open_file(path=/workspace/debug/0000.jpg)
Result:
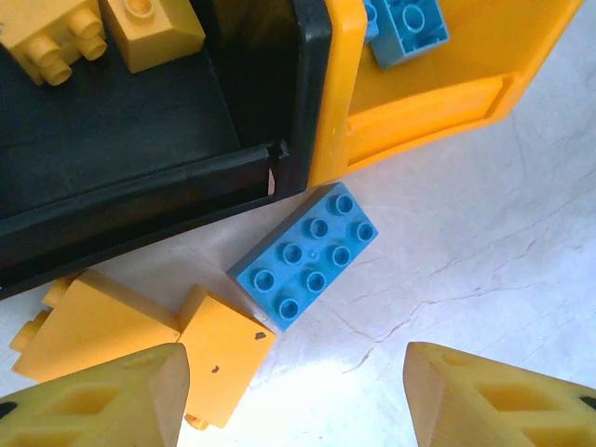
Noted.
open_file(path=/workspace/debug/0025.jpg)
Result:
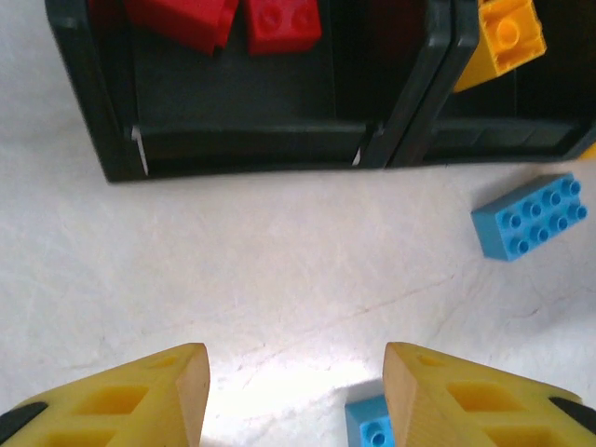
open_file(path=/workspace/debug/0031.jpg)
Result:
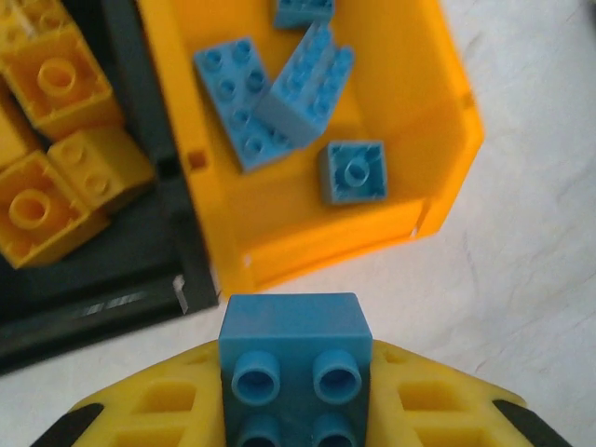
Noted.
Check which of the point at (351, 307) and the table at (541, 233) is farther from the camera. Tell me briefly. The table at (541, 233) is deeper.
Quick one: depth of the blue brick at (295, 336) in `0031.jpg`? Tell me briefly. The camera is 2.8 inches from the blue brick at (295, 336) in `0031.jpg`.
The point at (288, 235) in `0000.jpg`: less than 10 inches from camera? yes
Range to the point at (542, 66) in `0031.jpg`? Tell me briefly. The point at (542, 66) in `0031.jpg` sits about 10.4 inches away.
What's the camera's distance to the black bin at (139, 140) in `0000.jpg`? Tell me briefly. Its depth is about 5.9 inches.
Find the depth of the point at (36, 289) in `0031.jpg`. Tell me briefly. It's roughly 7.0 inches from the lens.
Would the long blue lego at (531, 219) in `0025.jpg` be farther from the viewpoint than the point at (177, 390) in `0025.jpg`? yes
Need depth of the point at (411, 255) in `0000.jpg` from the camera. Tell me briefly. Looks like 8.0 inches.
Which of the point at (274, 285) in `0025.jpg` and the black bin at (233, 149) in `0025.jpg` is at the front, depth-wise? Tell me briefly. Should be the black bin at (233, 149) in `0025.jpg`.
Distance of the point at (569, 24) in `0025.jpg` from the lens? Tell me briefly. Its depth is about 7.4 inches.
